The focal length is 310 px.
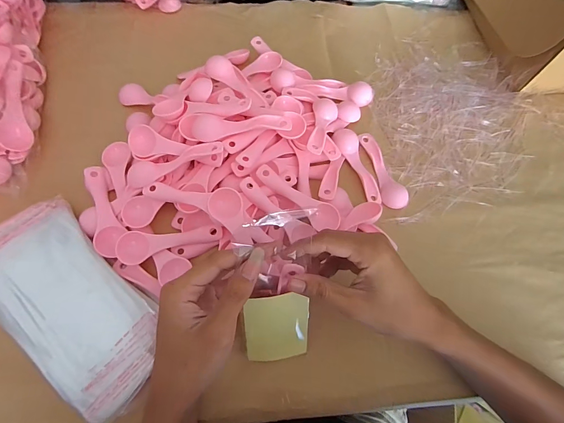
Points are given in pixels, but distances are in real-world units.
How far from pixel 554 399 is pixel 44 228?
52.7 centimetres

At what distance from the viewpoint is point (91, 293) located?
1.034 feet

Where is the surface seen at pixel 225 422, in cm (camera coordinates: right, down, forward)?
(-5.5, 20.6, 30.1)

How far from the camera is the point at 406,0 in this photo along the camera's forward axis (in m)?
0.56

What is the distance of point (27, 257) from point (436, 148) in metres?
0.50

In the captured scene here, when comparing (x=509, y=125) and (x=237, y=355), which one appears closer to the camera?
(x=237, y=355)

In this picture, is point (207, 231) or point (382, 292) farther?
point (207, 231)

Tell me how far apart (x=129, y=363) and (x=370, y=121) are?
0.40 metres

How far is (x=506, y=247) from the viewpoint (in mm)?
375

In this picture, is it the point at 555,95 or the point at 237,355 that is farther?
the point at 555,95

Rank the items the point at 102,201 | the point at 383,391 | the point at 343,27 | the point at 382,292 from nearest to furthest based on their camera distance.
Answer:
1. the point at 382,292
2. the point at 383,391
3. the point at 102,201
4. the point at 343,27

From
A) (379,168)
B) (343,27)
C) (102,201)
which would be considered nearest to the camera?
(102,201)

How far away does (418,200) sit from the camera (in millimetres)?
396

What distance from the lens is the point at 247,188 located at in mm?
353

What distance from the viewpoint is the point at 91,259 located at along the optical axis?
0.33m

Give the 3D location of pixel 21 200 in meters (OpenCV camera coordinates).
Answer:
(-0.303, -0.013, 0.369)

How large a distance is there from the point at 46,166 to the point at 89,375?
0.26 m

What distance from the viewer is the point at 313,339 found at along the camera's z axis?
33.6 centimetres

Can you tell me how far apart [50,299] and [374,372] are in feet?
1.12

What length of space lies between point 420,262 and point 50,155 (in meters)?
0.48

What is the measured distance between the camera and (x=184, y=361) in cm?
22.0

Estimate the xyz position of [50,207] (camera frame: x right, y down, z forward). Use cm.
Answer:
(-25.7, -0.4, 35.2)

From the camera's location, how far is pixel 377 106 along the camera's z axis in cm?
44.4
